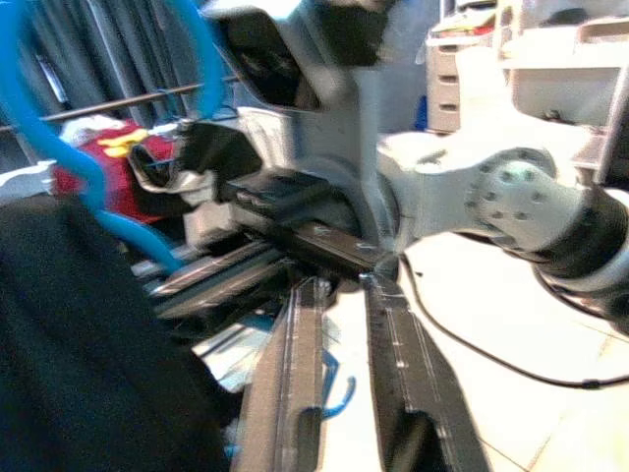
In camera coordinates, point (288,98) has a depth of 16.3 centimetres.
Of point (519,224) and point (268,252), the shallower in depth is point (268,252).
In terms of distance to the camera, between point (209,245) and point (258,409) the larger belongs to point (209,245).
Point (428,157) has a depth from the camera of 21.7 centimetres.
Point (311,209) sits 16.0 centimetres from the camera.
The real-world distance between point (311,209) and point (519,224) is approximately 14.5 centimetres.
